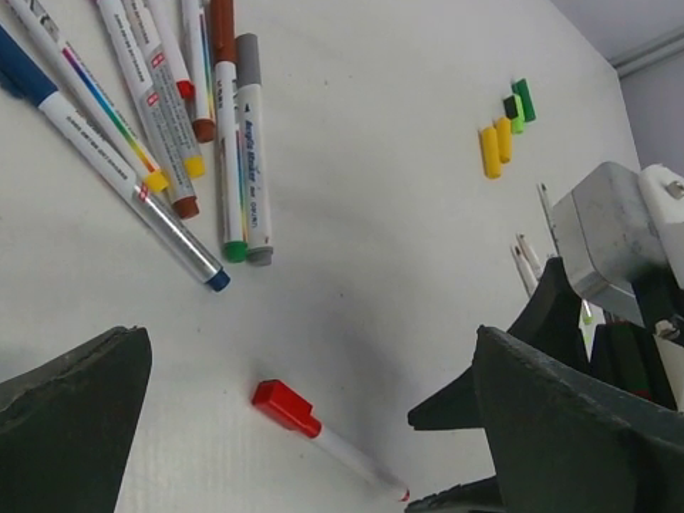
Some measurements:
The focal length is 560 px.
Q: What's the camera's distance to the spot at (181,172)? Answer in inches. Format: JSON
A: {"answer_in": 9.2}
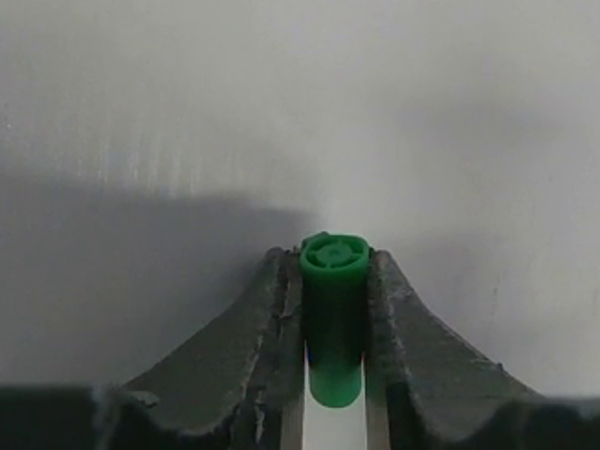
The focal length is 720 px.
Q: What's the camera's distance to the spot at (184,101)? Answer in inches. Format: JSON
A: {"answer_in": 5.0}
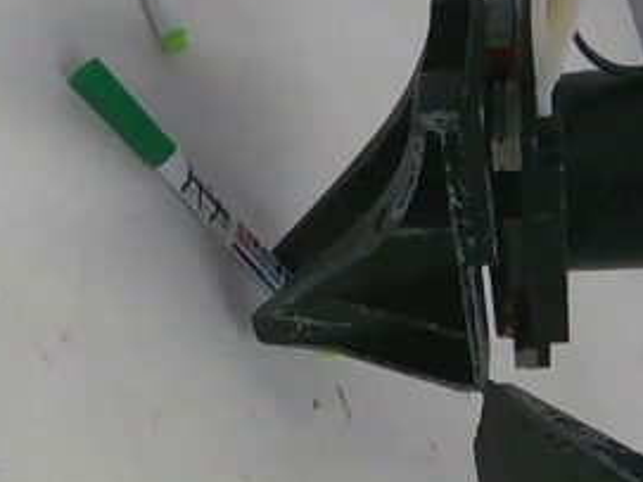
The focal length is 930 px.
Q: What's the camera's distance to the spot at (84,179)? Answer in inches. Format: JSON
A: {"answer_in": 11.5}
